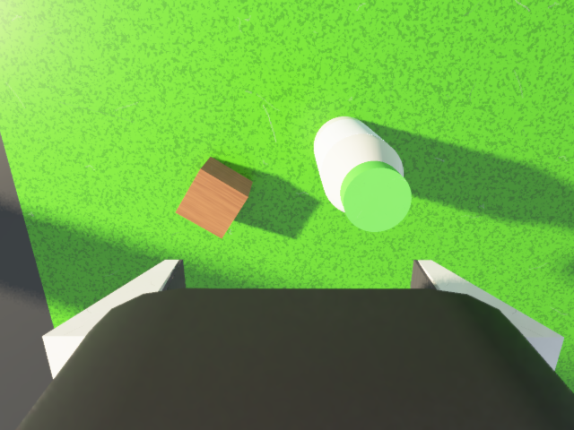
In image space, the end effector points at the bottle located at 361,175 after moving up.
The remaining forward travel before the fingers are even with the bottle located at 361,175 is 3.7 centimeters.
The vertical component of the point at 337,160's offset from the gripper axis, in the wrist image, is 2.9 centimeters up.
